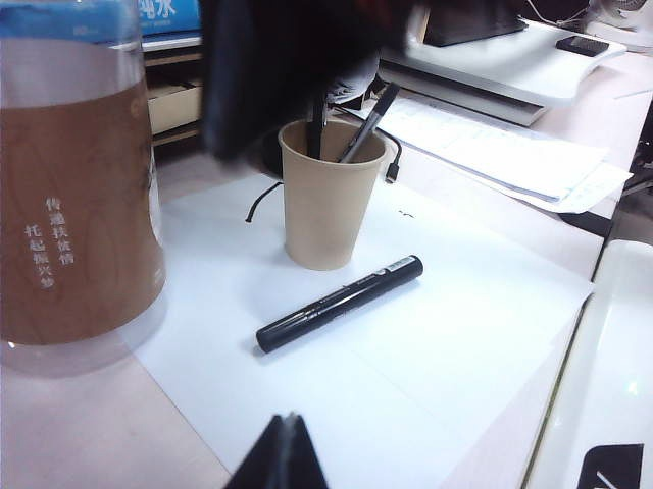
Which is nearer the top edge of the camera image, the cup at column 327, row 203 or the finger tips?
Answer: the cup at column 327, row 203
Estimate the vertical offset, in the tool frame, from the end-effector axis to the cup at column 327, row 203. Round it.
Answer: down 0.04 meters
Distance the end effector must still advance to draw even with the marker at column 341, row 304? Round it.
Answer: about 0.18 meters
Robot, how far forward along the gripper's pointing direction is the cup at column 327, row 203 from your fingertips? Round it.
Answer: about 0.21 meters
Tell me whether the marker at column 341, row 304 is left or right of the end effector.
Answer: right
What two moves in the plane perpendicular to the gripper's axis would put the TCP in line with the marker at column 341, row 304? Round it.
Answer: right 0.01 meters, down 0.10 meters
